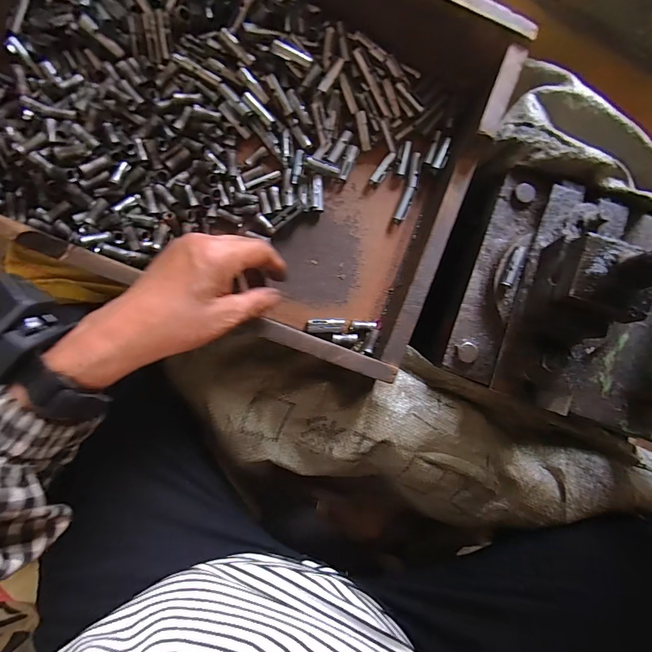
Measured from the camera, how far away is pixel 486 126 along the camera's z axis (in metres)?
0.321

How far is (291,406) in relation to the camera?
0.376 metres

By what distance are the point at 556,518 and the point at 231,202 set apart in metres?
0.447

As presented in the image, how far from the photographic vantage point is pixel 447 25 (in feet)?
1.161

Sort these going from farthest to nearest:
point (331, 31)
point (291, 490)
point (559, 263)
point (291, 490) → point (331, 31) → point (559, 263)

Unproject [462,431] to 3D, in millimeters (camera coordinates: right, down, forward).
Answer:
(138, 107, 377)

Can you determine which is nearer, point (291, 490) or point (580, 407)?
point (580, 407)

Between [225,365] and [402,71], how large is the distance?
1.142ft

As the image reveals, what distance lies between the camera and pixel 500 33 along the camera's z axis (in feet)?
1.084

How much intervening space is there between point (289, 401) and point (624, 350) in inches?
12.95

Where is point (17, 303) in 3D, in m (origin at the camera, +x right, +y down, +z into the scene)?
(-0.181, -0.013, 0.219)

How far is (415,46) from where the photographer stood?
0.379 meters

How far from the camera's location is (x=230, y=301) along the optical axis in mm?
264

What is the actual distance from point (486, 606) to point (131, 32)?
64.6cm

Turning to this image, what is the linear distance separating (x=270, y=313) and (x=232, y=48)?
0.250 m

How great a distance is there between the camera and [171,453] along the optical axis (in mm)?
368

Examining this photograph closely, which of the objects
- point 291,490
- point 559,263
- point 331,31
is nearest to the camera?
point 559,263

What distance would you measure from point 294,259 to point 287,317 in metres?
0.060

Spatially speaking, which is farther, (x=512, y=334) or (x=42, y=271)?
(x=42, y=271)

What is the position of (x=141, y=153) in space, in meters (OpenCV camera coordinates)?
(-0.168, -0.157, 0.340)

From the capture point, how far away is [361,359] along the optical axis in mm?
329

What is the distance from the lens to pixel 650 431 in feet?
1.159

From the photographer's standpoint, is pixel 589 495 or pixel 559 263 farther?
pixel 589 495
